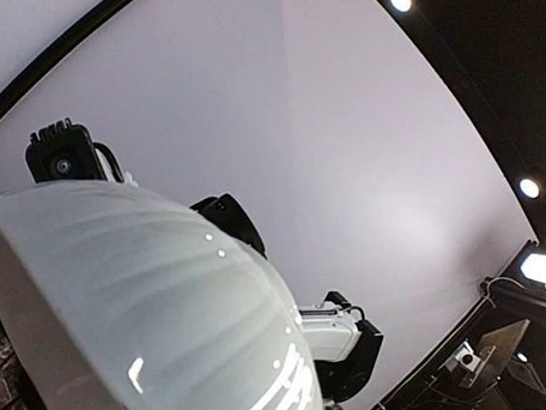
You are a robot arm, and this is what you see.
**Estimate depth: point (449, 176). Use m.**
0.835 meters

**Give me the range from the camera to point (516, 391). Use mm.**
3991 millimeters

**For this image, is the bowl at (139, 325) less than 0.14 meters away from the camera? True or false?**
True

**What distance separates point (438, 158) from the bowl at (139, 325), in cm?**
85.9 centimeters

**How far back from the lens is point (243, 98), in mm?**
771 millimeters

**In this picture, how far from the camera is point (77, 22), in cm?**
69.2 centimeters

